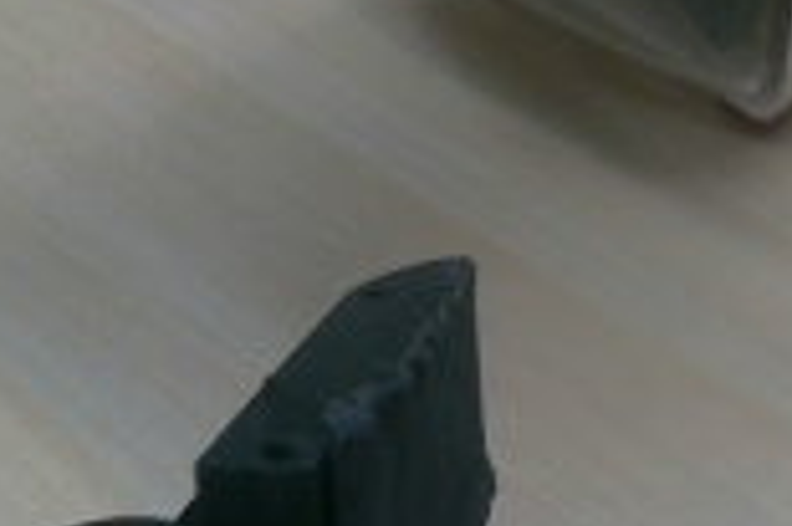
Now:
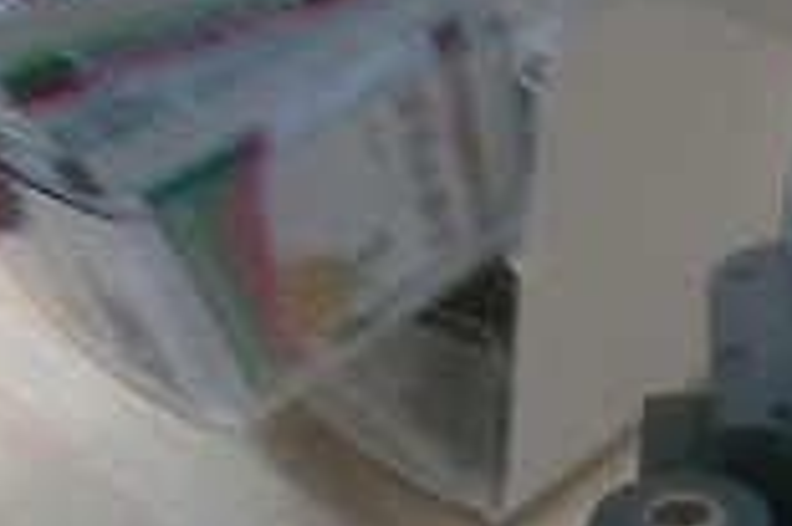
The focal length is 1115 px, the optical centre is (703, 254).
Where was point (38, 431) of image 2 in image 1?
[186, 63]
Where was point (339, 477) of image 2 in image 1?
[553, 92]
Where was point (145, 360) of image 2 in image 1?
out of view
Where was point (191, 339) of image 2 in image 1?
out of view
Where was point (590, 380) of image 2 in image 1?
out of view
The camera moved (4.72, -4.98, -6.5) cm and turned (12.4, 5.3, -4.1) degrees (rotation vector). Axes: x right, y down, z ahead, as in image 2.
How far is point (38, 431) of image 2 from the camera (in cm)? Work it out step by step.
In image 1: (186, 63)
Lens distortion: small
Without the rotation = (186, 63) rotated by (-12.4, -5.3, 4.1) degrees = (72, 262)
Shift in y = 262 - 431 = -169 px
Pixels from centre = 262 - 254 = 8 px
Depth = (focal length * move down - pixels from centre * move ahead) / shift = (1115 * (-4.98) - 8 * (-6.5)) / (-169) = (-5552.7 - (-52)) / (-169) = -5500.7 / (-169) = 32.5 cm
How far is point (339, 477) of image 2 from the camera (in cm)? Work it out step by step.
In image 1: (553, 92)
Lens distortion: small
Without the rotation = (553, 92) rotated by (-12.4, -5.3, 4.1) degrees = (451, 320)
Shift in y = 320 - 477 = -157 px
Pixels from centre = 320 - 254 = 66 px
Depth = (focal length * move down - pixels from centre * move ahead) / shift = (1115 * (-4.98) - 66 * (-6.5)) / (-157) = (-5552.7 - (-429)) / (-157) = -5123.7 / (-157) = 32.6 cm
